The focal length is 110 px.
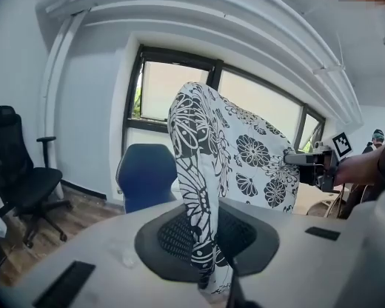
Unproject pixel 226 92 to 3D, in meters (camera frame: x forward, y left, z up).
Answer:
(1.057, -0.367, 0.664)

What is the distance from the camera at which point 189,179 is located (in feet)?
0.313

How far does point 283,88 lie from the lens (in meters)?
1.004

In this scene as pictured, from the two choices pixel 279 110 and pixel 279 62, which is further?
pixel 279 110

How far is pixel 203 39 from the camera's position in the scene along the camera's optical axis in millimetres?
625

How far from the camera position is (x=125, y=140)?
1.058 meters

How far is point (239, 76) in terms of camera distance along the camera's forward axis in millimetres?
995

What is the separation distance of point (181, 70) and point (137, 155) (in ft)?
3.167

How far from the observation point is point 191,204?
0.315 ft

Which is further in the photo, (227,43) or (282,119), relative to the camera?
(282,119)

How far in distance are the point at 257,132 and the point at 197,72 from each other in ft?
3.719

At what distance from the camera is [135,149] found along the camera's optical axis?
2.166 feet

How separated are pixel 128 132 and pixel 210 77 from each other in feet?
3.349

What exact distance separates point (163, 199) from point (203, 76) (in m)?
1.214

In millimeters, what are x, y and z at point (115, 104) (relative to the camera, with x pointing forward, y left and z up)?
(757, 633, 383)

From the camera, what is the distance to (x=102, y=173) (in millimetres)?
884
